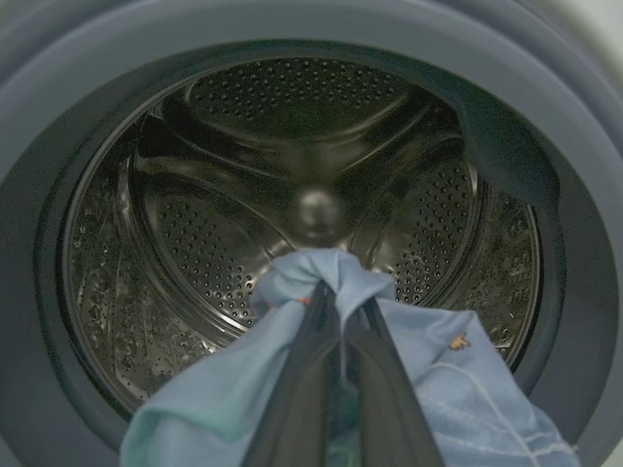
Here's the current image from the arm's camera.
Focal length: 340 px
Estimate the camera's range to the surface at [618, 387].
0.139 metres
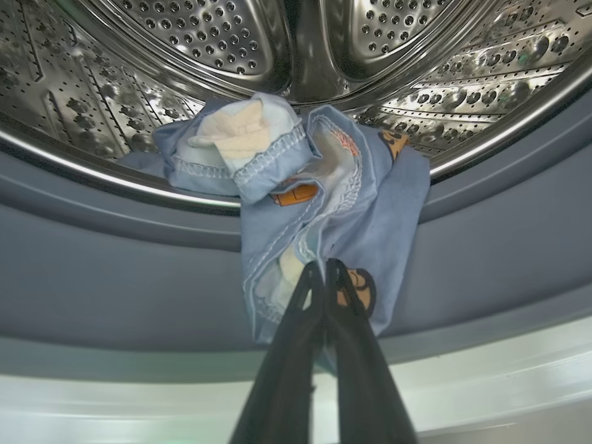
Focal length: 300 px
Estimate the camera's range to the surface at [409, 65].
0.340 metres
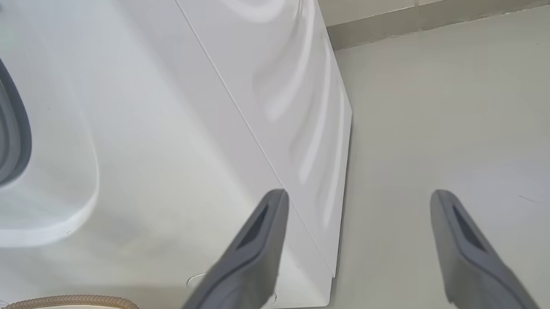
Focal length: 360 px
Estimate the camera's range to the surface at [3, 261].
0.494 metres
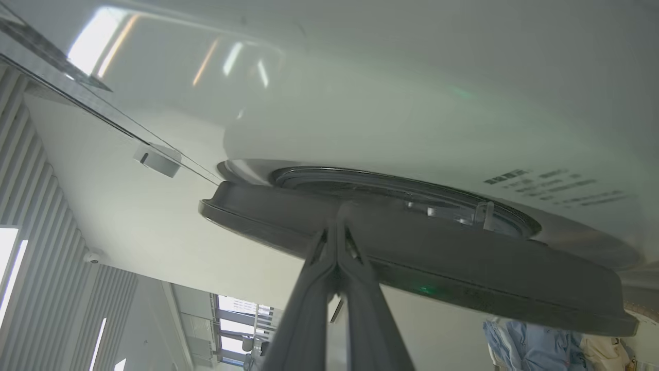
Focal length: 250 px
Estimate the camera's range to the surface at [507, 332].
0.444 metres
